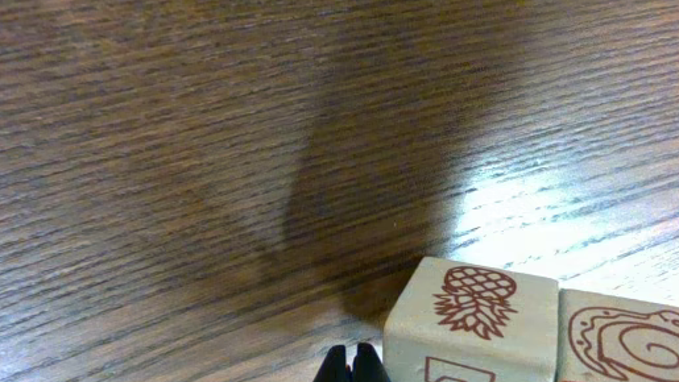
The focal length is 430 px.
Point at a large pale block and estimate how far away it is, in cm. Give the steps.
Location: (471, 326)
Opposite edges: (383, 353), (555, 356)
Apparent size = √((555 - 383)² + (356 - 353)²) = 172 px
True size ≈ 3.1 cm
Depth = focal length · true size / apparent size = 430 · 3.1 / 172 = 7.8 cm
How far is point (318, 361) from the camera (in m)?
0.10
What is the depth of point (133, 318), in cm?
8.3
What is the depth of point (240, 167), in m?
0.08
